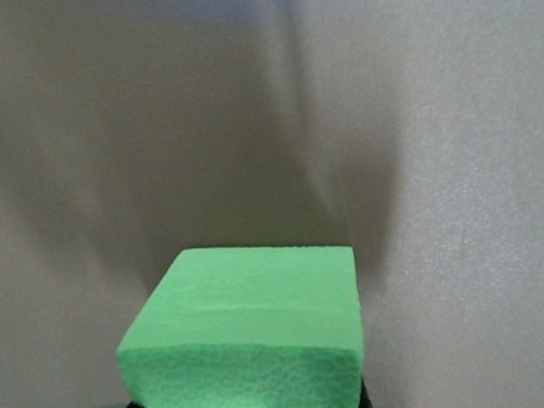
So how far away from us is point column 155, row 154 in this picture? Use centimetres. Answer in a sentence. The estimated depth of point column 155, row 154 from the camera is 15.9 cm.
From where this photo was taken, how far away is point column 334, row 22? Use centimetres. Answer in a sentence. Looking through the camera, point column 334, row 22 is about 13.8 cm away.
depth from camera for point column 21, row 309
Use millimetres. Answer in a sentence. The range from the camera to point column 21, row 309 is 187 mm.
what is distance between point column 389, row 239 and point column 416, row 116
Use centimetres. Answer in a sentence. In the real scene, point column 389, row 239 and point column 416, row 116 are separated by 4.1 cm, point to point.
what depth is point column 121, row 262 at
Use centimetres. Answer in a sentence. In camera coordinates, point column 121, row 262 has a depth of 17.4 cm.
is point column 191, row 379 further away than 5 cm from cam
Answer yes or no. yes
